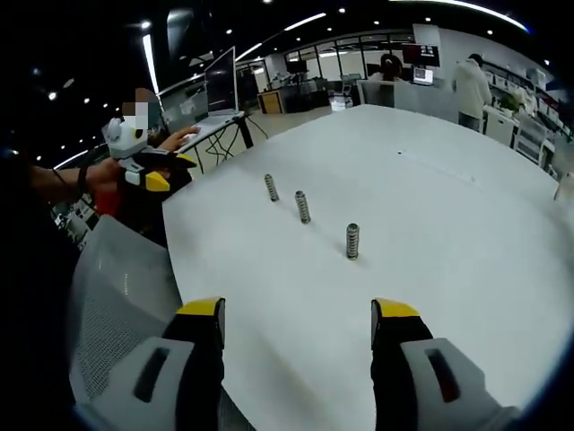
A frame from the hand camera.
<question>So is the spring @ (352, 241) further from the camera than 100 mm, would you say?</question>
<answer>yes</answer>
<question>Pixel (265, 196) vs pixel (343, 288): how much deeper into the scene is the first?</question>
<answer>187 mm</answer>
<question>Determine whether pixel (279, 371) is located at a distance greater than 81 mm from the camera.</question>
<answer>yes</answer>
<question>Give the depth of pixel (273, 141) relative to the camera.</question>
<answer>686 mm</answer>
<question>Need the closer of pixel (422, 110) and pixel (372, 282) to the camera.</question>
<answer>pixel (372, 282)</answer>
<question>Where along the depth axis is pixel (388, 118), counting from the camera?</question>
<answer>689 mm</answer>
